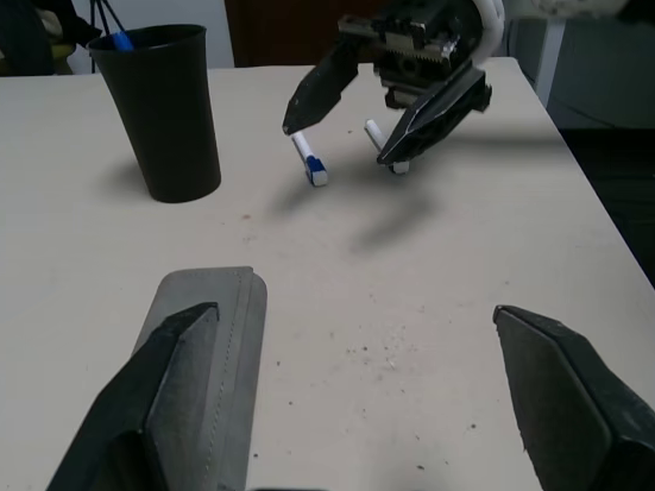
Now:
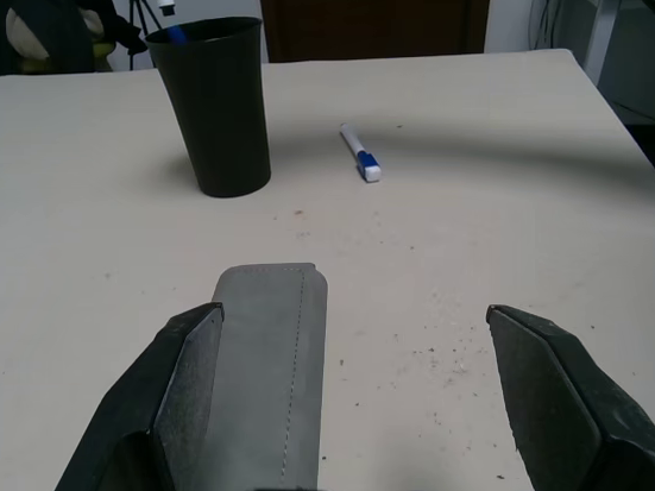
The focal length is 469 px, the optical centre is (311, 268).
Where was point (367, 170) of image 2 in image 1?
[315, 175]
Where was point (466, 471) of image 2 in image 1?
[390, 463]
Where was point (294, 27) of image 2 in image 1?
[259, 32]
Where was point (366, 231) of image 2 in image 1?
[311, 234]
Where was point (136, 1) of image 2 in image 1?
[97, 2]
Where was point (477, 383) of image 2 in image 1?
[406, 379]
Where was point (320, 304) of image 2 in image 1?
[256, 307]
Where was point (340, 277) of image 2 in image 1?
[282, 280]
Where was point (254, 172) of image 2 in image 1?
[203, 178]
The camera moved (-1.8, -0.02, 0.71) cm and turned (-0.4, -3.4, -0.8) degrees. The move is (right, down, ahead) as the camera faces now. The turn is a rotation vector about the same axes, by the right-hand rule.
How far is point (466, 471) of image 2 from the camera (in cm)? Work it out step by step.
Same point in image 1: (390, 463)
Lens distortion: small
Corrected for the turn = (390, 463) rotated by (0.4, 3.4, 0.8) degrees = (416, 463)
Parallax in x = 416 - 466 = -50 px
Pixels from centre = 416 - 311 = 105 px
Depth = (focal length * move right - pixels from centre * move ahead) / parallax = (469 * (-1.8) - 105 * 0.71) / (-50) = (-844.2 - 74.55) / (-50) = -918.75 / (-50) = 18.4 cm
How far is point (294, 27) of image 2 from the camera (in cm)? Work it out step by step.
Same point in image 1: (259, 32)
Lens distortion: small
Corrected for the turn = (259, 32) rotated by (0.4, 3.4, 0.8) degrees = (290, 28)
Parallax in x = 290 - 294 = -4 px, too small to triangulate
Depth ≈ 200.0 cm
